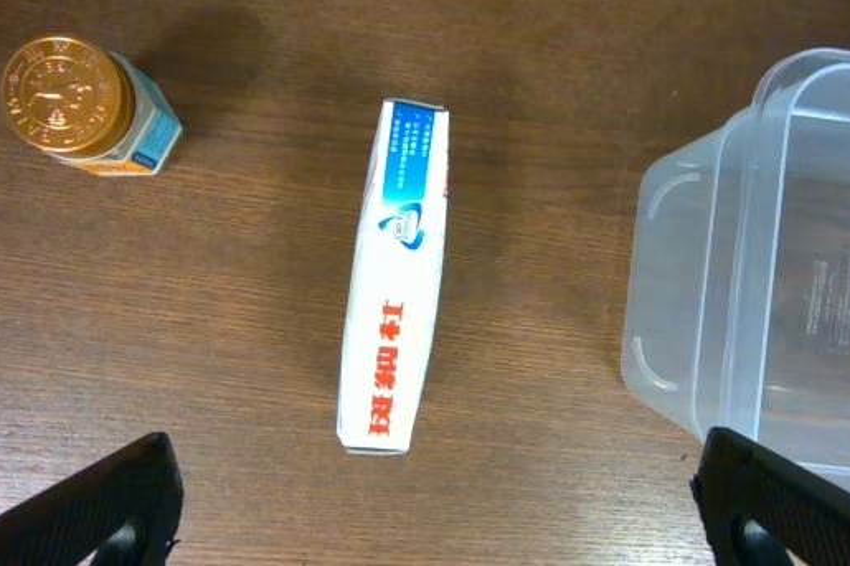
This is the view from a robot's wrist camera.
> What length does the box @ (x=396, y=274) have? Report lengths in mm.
122
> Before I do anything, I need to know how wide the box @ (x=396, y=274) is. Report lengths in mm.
31
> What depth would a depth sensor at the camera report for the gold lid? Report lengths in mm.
173
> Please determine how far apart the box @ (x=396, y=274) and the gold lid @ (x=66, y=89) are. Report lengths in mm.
123
